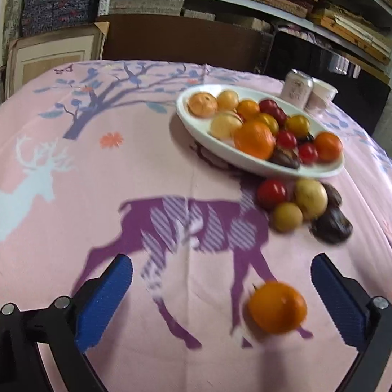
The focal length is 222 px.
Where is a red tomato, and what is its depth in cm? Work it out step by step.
Pixel: (271, 193)
Edges: (257, 201), (284, 186)
Size in pixels = √((284 - 257)² + (201 - 186)²) = 31 px
Physical size ≈ 3.1 cm
Distance = focal length · physical size / size in pixels = 222 · 3.1 / 31 = 22.2 cm
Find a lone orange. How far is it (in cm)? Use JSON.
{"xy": [277, 306], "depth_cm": 12.5}
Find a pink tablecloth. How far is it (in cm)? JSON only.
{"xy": [44, 192], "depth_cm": 16.6}
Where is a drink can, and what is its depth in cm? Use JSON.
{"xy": [297, 88], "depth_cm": 43.4}
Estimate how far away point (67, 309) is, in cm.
6.0
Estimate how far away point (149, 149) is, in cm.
24.6
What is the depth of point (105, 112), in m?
0.286
